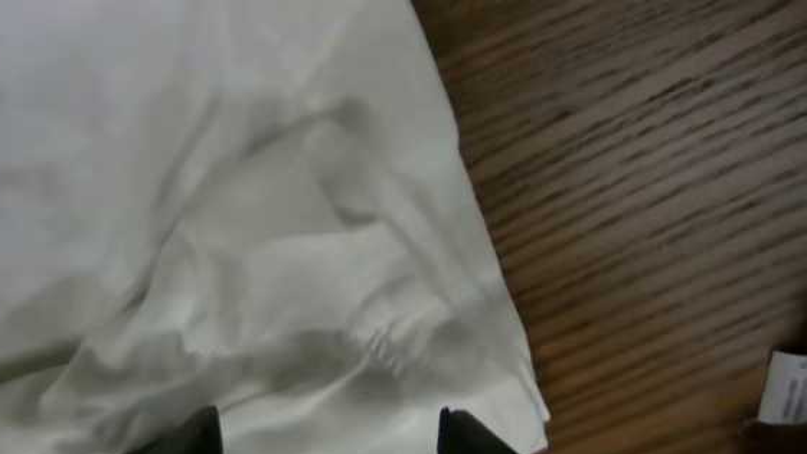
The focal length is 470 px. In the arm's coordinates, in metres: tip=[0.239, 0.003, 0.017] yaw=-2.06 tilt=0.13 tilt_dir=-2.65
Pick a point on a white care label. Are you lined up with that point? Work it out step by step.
White care label: at (783, 410)
Spot straight below the gripper: (329, 341)
Offset right in the picture ≈ 0.144 m
Offset up in the picture ≈ -0.037 m
Picture right, in the arm's axes = (cos(yaw), sin(yaw)) = (cos(-2.06), sin(-2.06)) = (-0.470, -0.883)
Picture up, in the arm's axes = (-sin(yaw), cos(yaw)) = (0.883, -0.470)
Move = offset right * picture right + offset up * picture up = 0.144 * (-0.470, -0.883) + (-0.037) * (0.883, -0.470) = (-0.100, -0.110) m
New position = tip + move = (0.239, 0.003) + (-0.100, -0.110) = (0.139, -0.107) m
Distance to move = sqrt((-0.100)^2 + (-0.110)^2) = 0.149 m
Lined up (within 0.02 m)? 0.149 >= 0.02, so no
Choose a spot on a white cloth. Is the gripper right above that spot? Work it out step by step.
White cloth: at (180, 199)
Spot straight below the gripper: (329, 341)
Offset right in the picture ≈ -0.031 m
Offset up in the picture ≈ 0.040 m
Picture right, in the arm's axes = (cos(yaw), sin(yaw)) = (cos(-2.06), sin(-2.06)) = (-0.470, -0.883)
Picture up, in the arm's axes = (-sin(yaw), cos(yaw)) = (0.883, -0.470)
Move = offset right * picture right + offset up * picture up = -0.031 * (-0.470, -0.883) + 0.040 * (0.883, -0.470) = (0.050, 0.009) m
New position = tip + move = (0.239, 0.003) + (0.050, 0.009) = (0.289, 0.012) m
Distance to move = sqrt(0.050^2 + 0.009^2) = 0.051 m
Lined up (within 0.02 m)? 0.051 >= 0.02, so no
